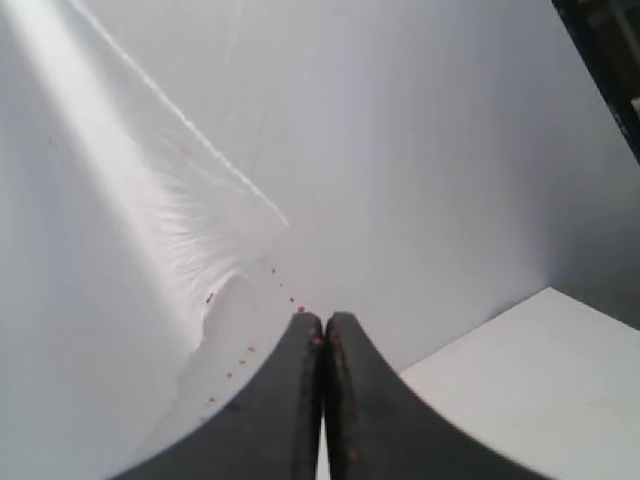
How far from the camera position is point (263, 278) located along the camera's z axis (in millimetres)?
728

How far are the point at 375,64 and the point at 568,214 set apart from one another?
0.317m

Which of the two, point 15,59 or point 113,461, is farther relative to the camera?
point 113,461

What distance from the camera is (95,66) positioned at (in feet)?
2.133

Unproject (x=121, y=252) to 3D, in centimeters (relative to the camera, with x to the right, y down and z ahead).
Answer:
(-23.7, 1.5, 65.9)

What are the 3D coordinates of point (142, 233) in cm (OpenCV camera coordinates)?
(-21.1, -0.8, 65.5)

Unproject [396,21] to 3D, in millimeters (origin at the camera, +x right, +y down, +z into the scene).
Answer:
(93, -266, 671)

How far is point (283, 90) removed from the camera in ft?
2.232

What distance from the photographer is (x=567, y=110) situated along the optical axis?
692 mm

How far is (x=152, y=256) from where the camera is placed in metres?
0.656

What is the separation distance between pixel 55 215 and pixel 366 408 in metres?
0.665

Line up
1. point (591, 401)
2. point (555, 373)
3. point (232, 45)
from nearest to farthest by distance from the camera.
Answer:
point (591, 401) → point (555, 373) → point (232, 45)

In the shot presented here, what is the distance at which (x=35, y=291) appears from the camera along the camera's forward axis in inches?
26.58

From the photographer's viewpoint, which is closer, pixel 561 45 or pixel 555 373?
pixel 555 373

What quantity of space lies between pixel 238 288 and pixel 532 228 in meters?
0.393

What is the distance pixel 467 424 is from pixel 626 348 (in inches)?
6.70

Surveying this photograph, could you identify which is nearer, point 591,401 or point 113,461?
point 591,401

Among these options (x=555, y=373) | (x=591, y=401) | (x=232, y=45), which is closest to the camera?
(x=591, y=401)

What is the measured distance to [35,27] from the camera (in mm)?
616

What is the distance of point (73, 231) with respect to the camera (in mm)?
661

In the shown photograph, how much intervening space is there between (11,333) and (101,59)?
1.155ft

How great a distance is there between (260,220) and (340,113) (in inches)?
6.70

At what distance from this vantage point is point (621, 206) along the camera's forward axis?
71.9 centimetres
